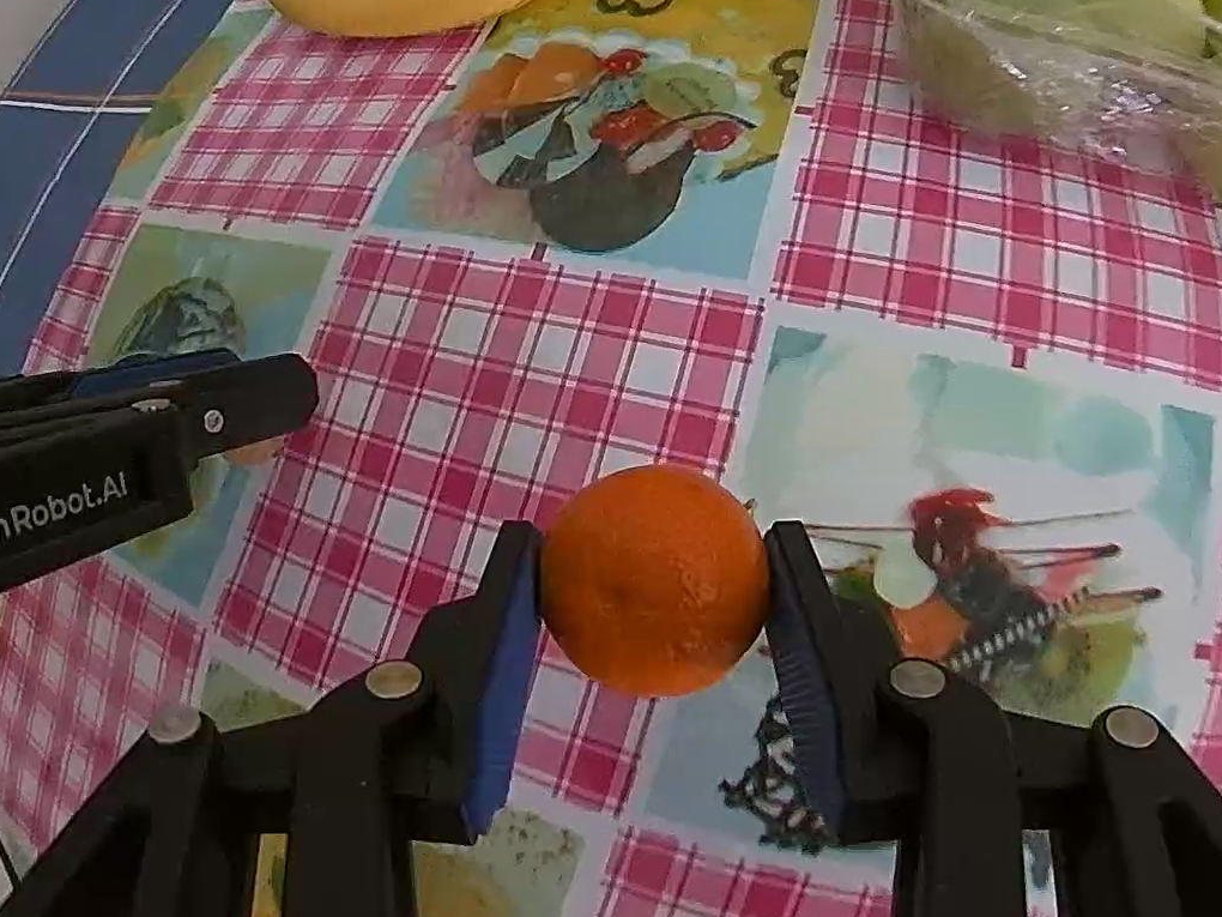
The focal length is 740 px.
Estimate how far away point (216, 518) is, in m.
0.18
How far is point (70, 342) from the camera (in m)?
0.23
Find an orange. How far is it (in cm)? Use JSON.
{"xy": [651, 560], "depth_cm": 10.0}
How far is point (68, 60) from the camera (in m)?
0.34
